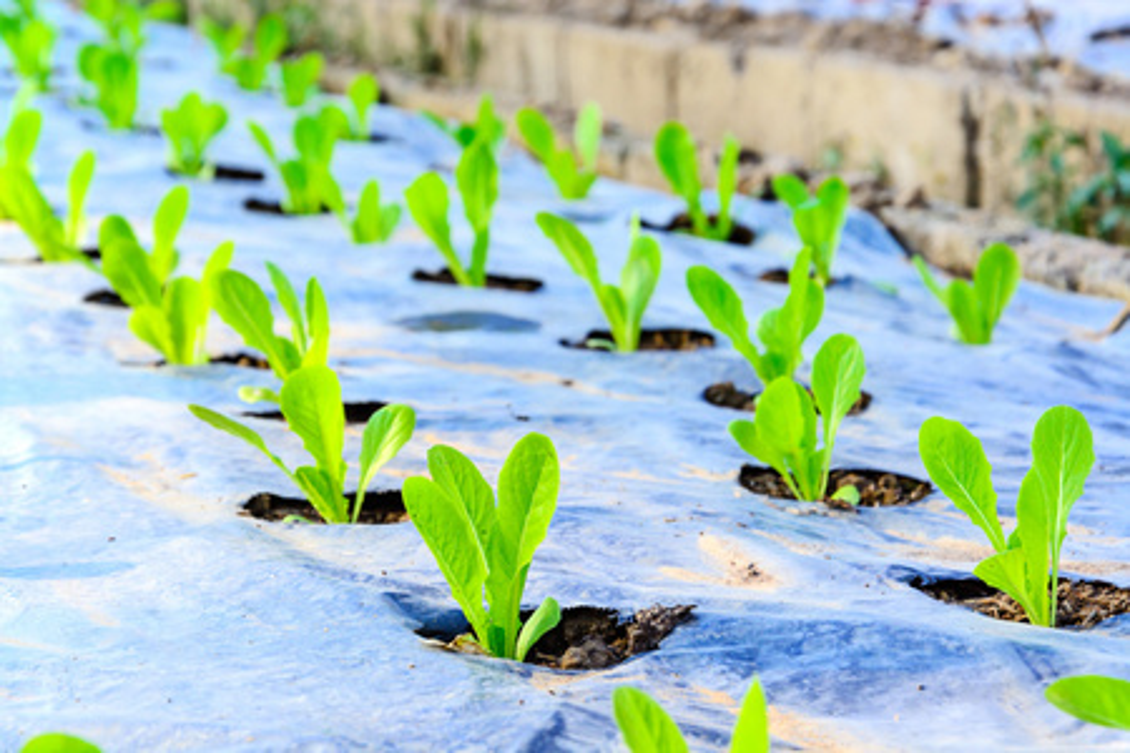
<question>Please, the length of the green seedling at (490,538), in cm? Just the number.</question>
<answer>7</answer>
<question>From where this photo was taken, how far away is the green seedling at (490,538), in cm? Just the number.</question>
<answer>68</answer>
